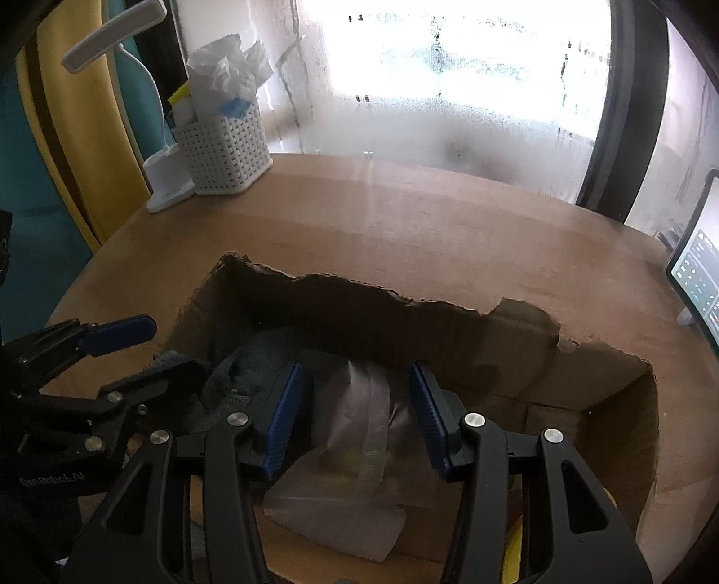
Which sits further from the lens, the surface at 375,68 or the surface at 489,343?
Of the surface at 489,343 and the surface at 375,68, the camera is farther from the surface at 375,68.
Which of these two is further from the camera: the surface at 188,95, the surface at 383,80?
Measured from the camera, the farther of the surface at 188,95 and the surface at 383,80 is the surface at 383,80.
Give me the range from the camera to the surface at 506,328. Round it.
As far as I can tell, the surface at 506,328 is 10cm from the camera.
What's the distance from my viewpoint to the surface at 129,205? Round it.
As far as I can tell, the surface at 129,205 is 35cm from the camera.
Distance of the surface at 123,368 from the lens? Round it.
From the viewpoint of this photo, the surface at 123,368 is 18cm away.
